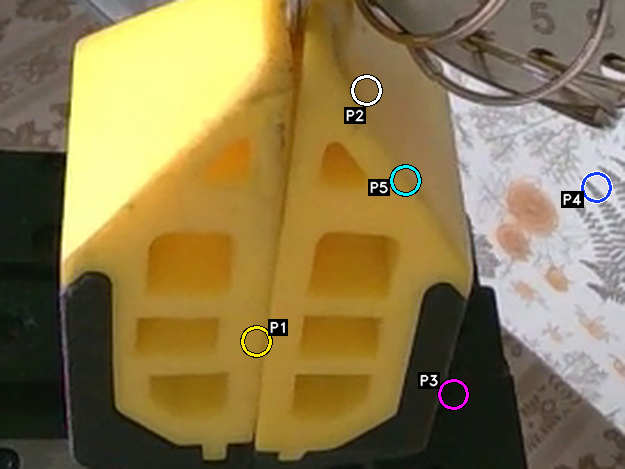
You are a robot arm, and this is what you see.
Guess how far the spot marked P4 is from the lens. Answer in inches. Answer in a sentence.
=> It's roughly 20.8 inches from the lens.
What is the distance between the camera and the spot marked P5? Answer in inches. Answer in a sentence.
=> The depth is 3.9 inches.
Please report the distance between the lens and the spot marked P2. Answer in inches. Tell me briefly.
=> Approximately 3.8 inches.
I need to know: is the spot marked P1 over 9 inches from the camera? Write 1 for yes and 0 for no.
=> 0
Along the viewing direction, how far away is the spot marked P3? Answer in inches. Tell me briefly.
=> Roughly 6.2 inches from the viewpoint.
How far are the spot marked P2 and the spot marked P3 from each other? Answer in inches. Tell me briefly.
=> 3.1 inches
